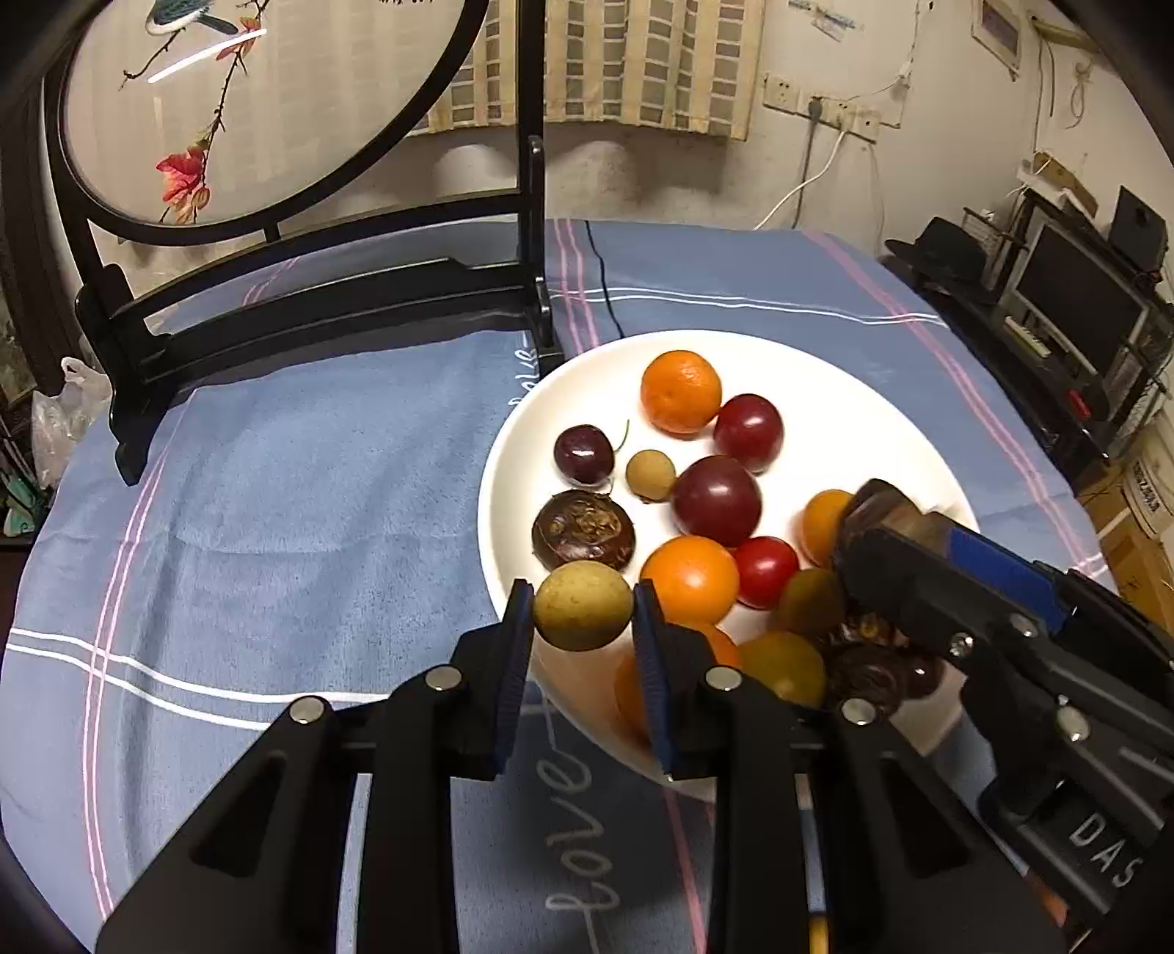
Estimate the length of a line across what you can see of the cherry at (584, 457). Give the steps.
Real span ≈ 2.6 cm
Edges: (559, 470), (610, 444)
Span in the image = √((610 - 559)² + (470 - 444)²) = 57 px
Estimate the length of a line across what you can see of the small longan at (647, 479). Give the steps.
Real span ≈ 2.4 cm
Edges: (641, 500), (658, 451)
Span in the image = √((658 - 641)² + (500 - 451)²) = 52 px
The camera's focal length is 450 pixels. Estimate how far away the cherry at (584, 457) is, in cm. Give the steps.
Depth = focal length × real span / span in the image = 450 × 2.6 / 57 = 20.5 cm
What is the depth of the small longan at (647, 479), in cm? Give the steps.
Depth = focal length × real span / span in the image = 450 × 2.4 / 52 = 20.8 cm
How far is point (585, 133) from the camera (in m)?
0.709
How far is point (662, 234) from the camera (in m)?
0.442
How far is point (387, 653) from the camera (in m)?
0.163
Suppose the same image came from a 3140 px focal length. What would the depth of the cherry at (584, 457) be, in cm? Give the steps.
Depth = focal length × real span / span in the image = 3140 × 2.6 / 57 = 143.2 cm
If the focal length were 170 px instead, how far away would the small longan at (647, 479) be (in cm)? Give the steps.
Depth = focal length × real span / span in the image = 170 × 2.4 / 52 = 7.8 cm
